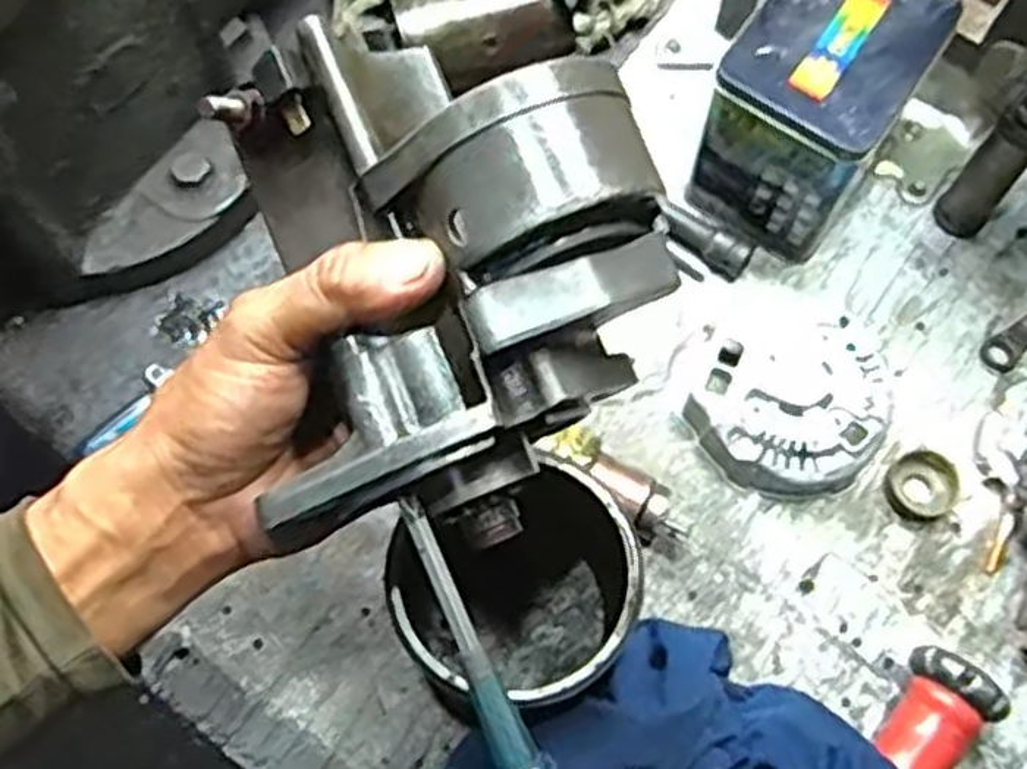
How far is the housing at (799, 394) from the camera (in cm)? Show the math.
Opposite edges: (683, 406), (892, 406)
Physical size ≈ 12.0 cm
Size in the image = 892 − 683 = 209 px
Focal length ≈ 1020 px
Distance from the camera = focal length × physical size / size in the image = 1020 × 12.0 / 209 = 58.6 cm
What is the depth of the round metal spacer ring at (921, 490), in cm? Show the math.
Opposite edges: (883, 486), (959, 486)
Physical size ≈ 4.2 cm
Size in the image = 959 − 883 = 76 px
Distance from the camera = focal length × physical size / size in the image = 1020 × 4.2 / 76 = 56.4 cm
